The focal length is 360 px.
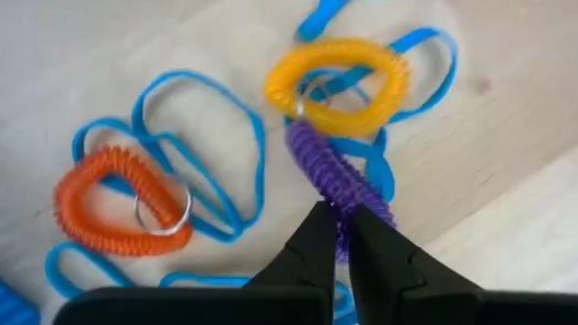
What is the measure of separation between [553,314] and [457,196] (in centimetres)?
13.5

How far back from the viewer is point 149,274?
151mm

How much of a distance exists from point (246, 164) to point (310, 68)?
4.8cm

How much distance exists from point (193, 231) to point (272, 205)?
0.113 ft

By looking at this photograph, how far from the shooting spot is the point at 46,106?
140 mm

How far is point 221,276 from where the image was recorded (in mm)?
153

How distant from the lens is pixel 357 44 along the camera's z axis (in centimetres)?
13.9

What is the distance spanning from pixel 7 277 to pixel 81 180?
0.172 feet

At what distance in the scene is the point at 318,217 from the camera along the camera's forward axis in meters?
0.09

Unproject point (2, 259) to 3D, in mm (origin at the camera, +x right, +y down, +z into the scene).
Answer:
(-114, 39, 146)

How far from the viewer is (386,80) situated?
14.0 cm

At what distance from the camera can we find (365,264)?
78 mm

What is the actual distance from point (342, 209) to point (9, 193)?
132 millimetres

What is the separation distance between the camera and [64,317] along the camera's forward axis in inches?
1.50

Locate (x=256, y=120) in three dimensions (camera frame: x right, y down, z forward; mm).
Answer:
(-13, -17, 147)

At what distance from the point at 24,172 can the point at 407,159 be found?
0.16 metres

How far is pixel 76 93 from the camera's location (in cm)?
14.1

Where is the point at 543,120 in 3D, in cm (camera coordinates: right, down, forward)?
(11.9, -1.9, 16.0)
